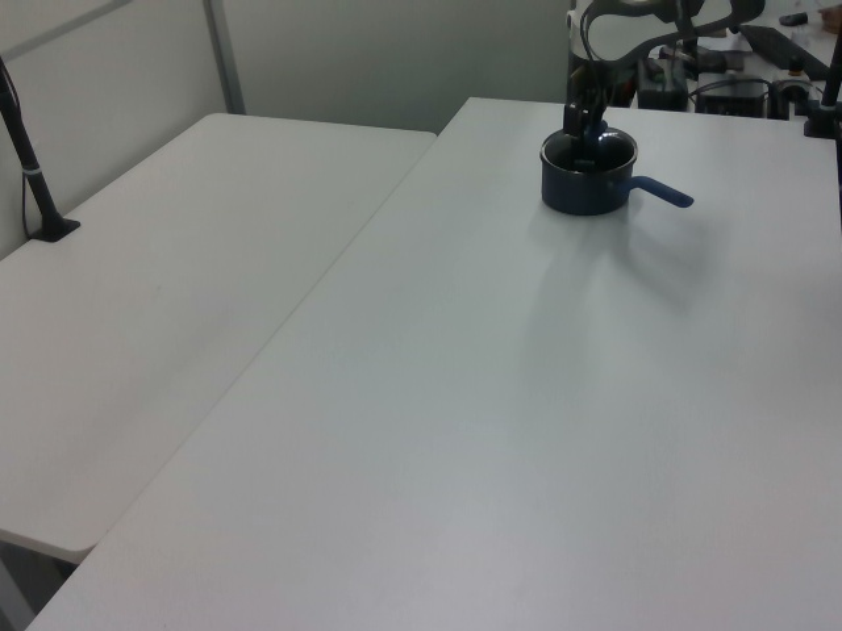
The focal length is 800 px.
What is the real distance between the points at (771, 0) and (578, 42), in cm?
34.0
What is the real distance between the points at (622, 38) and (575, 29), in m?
0.173
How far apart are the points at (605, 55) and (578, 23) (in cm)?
14.3
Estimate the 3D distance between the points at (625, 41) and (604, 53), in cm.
3.7
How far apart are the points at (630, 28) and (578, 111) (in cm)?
24.0
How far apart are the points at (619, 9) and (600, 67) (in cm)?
19.2
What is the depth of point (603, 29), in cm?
112.5
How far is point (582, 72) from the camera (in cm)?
131.7
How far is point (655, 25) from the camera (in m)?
1.082
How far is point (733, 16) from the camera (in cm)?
101.8
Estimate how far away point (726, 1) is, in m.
1.012
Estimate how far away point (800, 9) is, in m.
1.003
